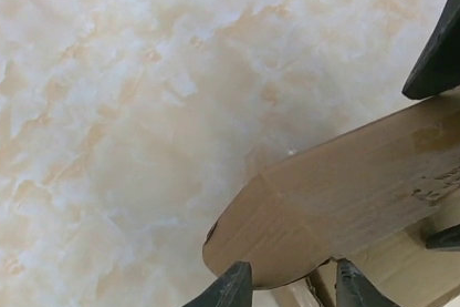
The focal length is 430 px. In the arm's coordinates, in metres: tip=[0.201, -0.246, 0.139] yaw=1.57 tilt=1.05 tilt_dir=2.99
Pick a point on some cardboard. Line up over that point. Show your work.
Cardboard: at (326, 203)
Where the gripper would land: (292, 271)
Gap right in the picture ≈ 0.012 m
Gap up in the picture ≈ 0.024 m
Picture right, in the arm's axes = (cos(yaw), sin(yaw)) = (cos(1.57), sin(1.57)) = (0.001, 1.000)
Picture up, in the arm's axes = (-sin(yaw), cos(yaw)) = (-1.000, 0.001)
Move = gap right × picture right + gap up × picture up = 0.012 × (0.001, 1.000) + 0.024 × (-1.000, 0.001) = (-0.024, 0.012) m
Goal = tip + move = (0.201, -0.246) + (-0.024, 0.012) = (0.177, -0.234) m
Length of the move = √((-0.024)² + 0.012²) = 0.027 m
Lined up before the move (within 0.02 m)? 0.027 ≥ 0.02, so no
